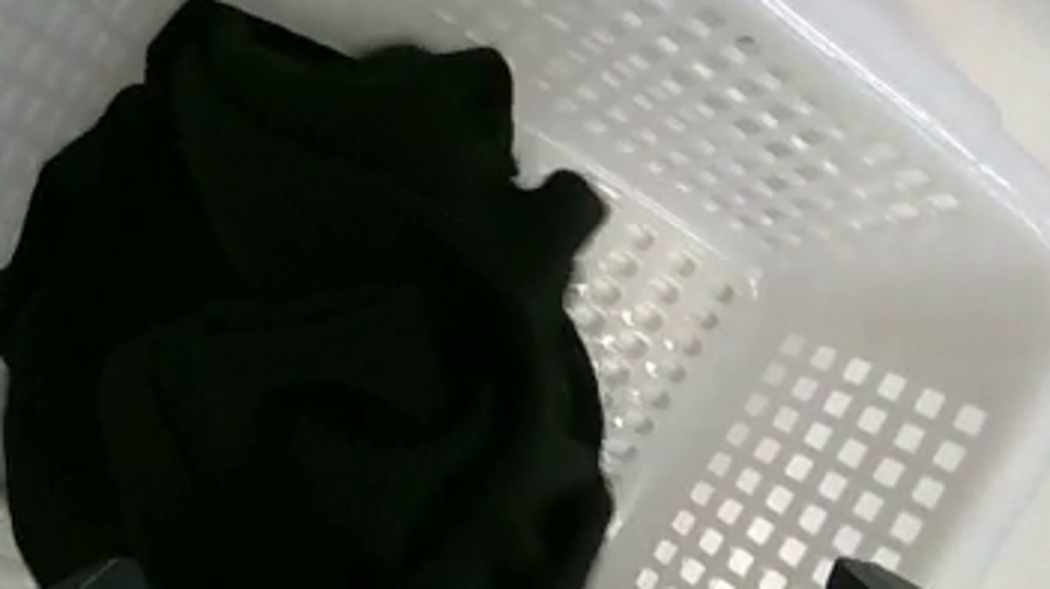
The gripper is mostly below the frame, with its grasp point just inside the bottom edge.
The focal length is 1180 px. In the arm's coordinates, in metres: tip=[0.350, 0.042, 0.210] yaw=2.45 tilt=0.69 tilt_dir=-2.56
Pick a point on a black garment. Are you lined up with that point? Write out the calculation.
Black garment: pixel (300, 390)
Spot straight below the gripper: (362, 405)
Error right in the image: about -0.013 m
Error up in the image: about 0.003 m
Image right, in the arm's axes = (cos(yaw), sin(yaw)) = (cos(2.45), sin(2.45)) = (-0.770, 0.638)
Image up, in the arm's axes = (-sin(yaw), cos(yaw)) = (-0.638, -0.770)
Move = error right * image right + error up * image up = -0.013 * (-0.770, 0.638) + 0.003 * (-0.638, -0.770) = (0.008, -0.011) m
New position = tip + move = (0.350, 0.042) + (0.008, -0.011) = (0.358, 0.031) m
Distance to move = sqrt(0.008^2 + (-0.011)^2) = 0.014 m
Lined up (within 0.02 m)? 0.014 < 0.02, so yes
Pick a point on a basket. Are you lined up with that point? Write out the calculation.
Basket: pixel (839, 306)
Spot straight below the gripper: (362, 405)
Error right in the image: about 0.142 m
Error up in the image: about 0.014 m
Image right, in the arm's axes = (cos(yaw), sin(yaw)) = (cos(2.45), sin(2.45)) = (-0.770, 0.638)
Image up, in the arm's axes = (-sin(yaw), cos(yaw)) = (-0.638, -0.770)
Move = error right * image right + error up * image up = 0.142 * (-0.770, 0.638) + 0.014 * (-0.638, -0.770) = (-0.118, 0.080) m
New position = tip + move = (0.350, 0.042) + (-0.118, 0.080) = (0.232, 0.122) m
Distance to move = sqrt((-0.118)^2 + 0.080^2) = 0.143 m
Lined up (within 0.02 m)? 0.143 >= 0.02, so no
